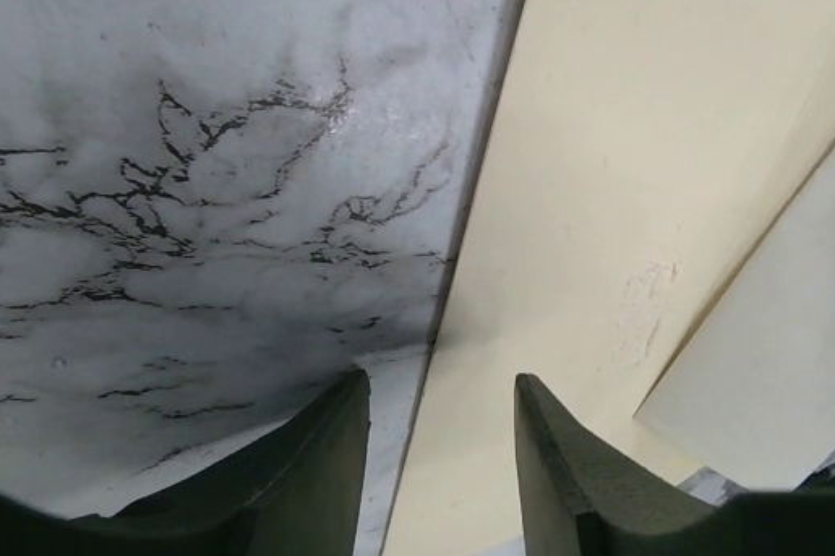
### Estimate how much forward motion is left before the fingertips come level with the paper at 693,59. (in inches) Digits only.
2.3

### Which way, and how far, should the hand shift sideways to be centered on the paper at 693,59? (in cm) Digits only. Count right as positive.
5.9

